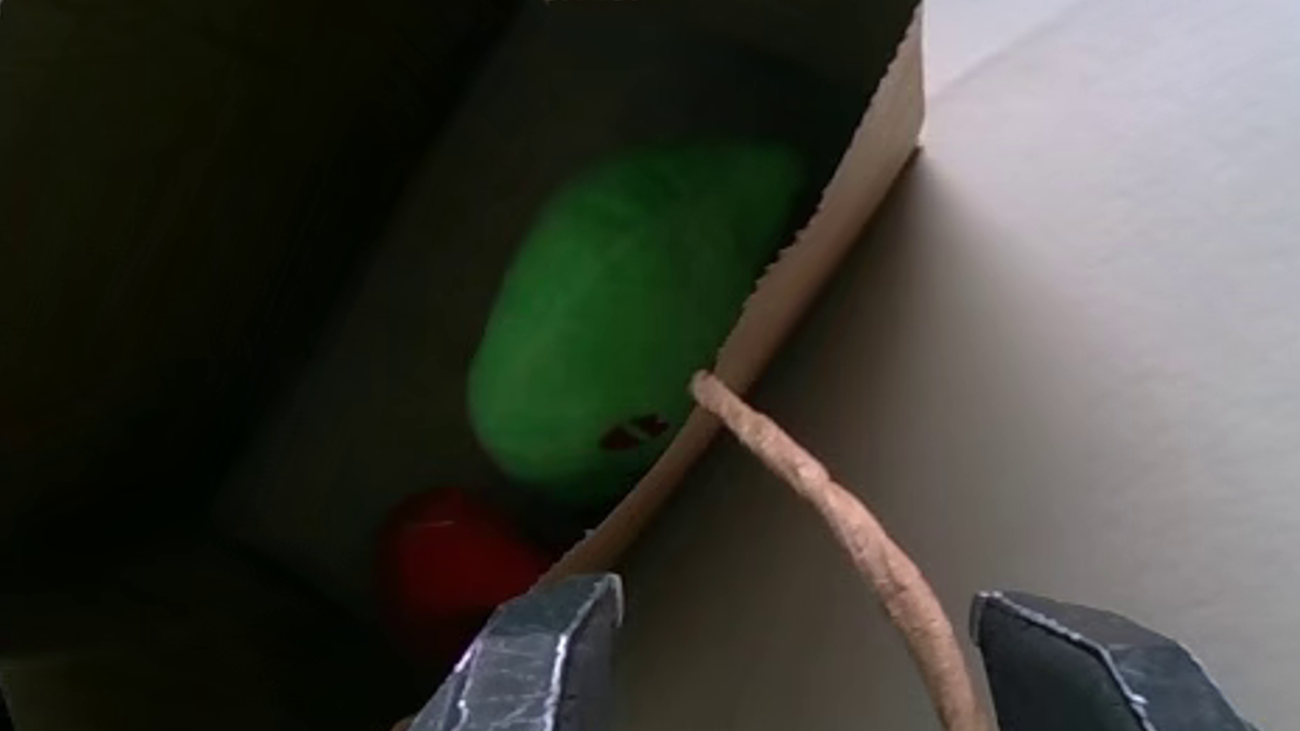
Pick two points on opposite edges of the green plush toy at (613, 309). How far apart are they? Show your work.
Actual span ≈ 8.5 cm
Edges: (521, 479), (707, 140)
Span in the image = √((707 − 521)² + (479 − 140)²) = 387 px
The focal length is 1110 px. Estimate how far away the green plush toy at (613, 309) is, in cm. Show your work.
Depth = focal length × actual span / span in the image = 1110 × 8.5 / 387 = 24.4 cm
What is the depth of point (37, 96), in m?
0.22
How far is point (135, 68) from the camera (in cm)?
22.8
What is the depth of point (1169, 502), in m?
0.17
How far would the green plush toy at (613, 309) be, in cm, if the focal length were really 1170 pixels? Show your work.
Depth = focal length × actual span / span in the image = 1170 × 8.5 / 387 = 25.7 cm
